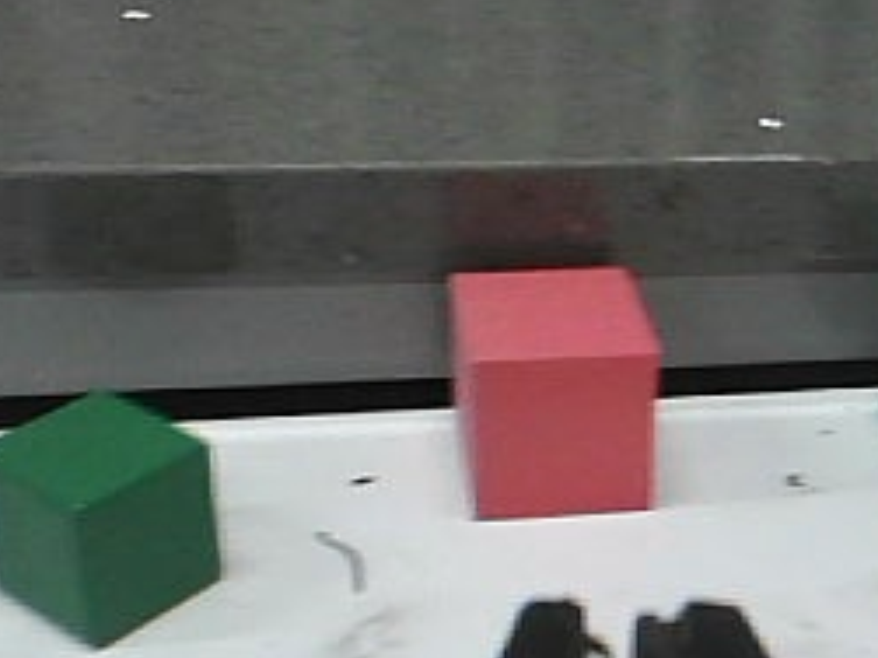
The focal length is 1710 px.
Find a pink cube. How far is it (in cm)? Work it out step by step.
Position in the image: (557, 351)
Edge pixels: (552, 269), (565, 511)
Size in pixels = sqrt((565 - 552)**2 + (511 - 269)**2) = 242 px
Actual size ~ 8.1 cm
Distance = focal length * actual size / size in pixels = 1710 * 8.1 / 242 = 57.2 cm
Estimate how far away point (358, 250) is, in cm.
58.2
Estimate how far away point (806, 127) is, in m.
0.618
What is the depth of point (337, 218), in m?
0.574
